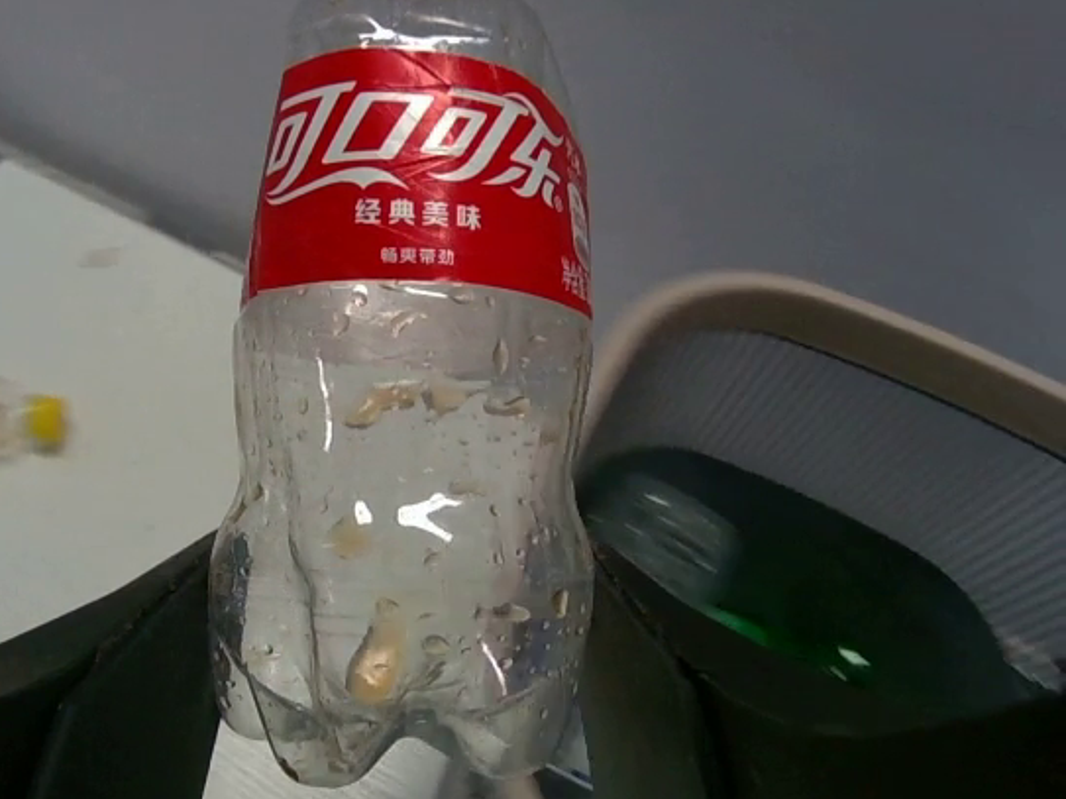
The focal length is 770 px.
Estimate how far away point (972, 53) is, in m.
0.346
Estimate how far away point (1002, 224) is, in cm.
39.3
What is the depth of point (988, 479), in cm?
33.2
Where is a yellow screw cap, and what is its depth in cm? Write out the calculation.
Position in the image: (48, 413)
Edges: (46, 395), (46, 448)
Span in pixels = 448 - 395 = 53 px
Actual span ≈ 3.8 cm
Depth = focal length · actual span / span in pixels = 770 · 3.8 / 53 = 55.2 cm
